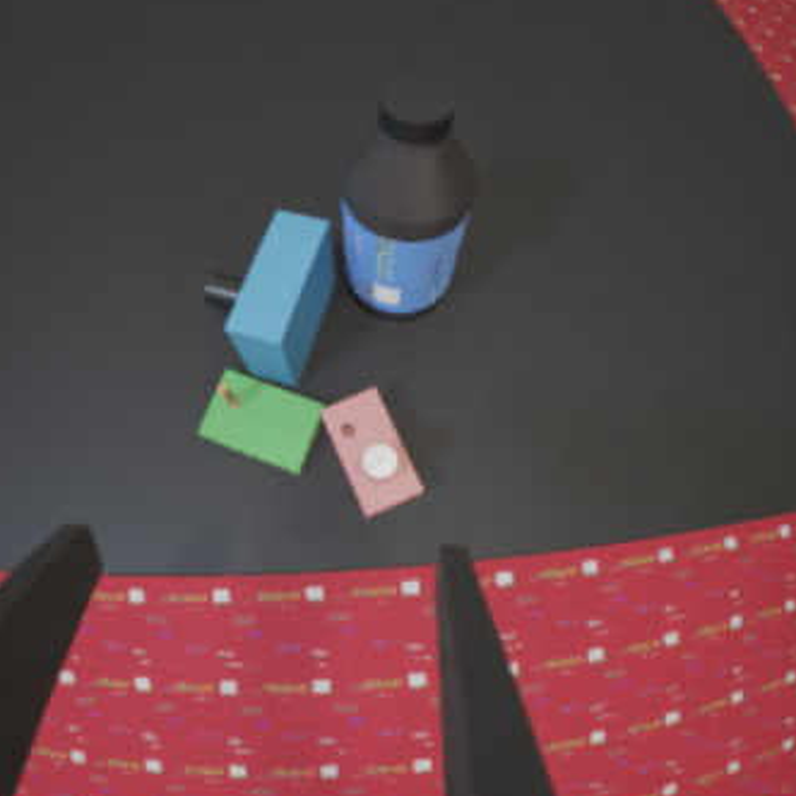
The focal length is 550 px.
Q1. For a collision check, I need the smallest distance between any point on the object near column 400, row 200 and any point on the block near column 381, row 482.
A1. Approximately 0.049 m

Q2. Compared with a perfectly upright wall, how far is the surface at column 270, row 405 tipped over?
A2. Approximately 90 degrees

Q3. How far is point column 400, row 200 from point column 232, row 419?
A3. Approximately 0.153 m

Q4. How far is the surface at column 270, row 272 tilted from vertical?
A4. Approximately 90 degrees

